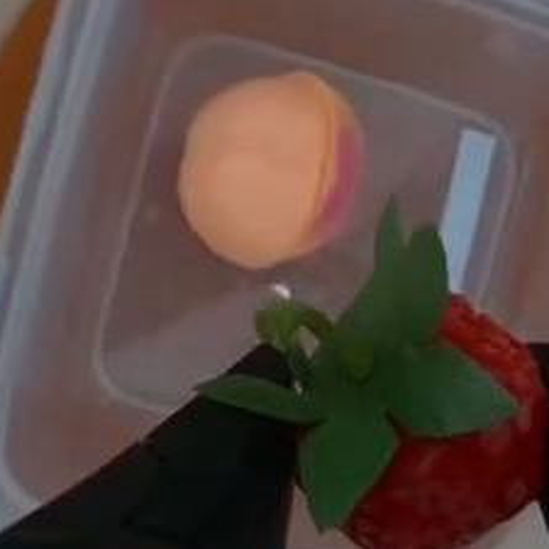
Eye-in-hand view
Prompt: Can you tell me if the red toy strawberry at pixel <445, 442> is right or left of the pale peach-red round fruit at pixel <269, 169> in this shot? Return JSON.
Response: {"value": "right"}

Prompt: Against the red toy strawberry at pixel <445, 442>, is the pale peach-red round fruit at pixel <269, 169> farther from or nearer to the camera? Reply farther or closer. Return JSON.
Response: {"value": "farther"}

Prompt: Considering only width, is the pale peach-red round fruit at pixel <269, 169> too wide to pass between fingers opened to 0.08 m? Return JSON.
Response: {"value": false}

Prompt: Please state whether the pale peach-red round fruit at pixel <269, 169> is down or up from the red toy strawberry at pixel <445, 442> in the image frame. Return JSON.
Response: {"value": "up"}

